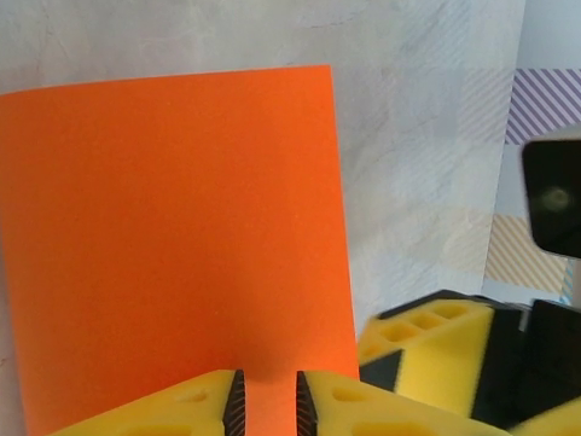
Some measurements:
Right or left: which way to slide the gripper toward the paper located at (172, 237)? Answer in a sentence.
Horizontally, the paper located at (172, 237) is offset from the gripper to the left.
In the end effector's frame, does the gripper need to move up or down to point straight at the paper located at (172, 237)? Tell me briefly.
Go up.
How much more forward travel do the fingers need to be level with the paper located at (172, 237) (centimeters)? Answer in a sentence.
In the pointing direction, the distance still to close between the jaws and the paper located at (172, 237) is 1.3 cm.
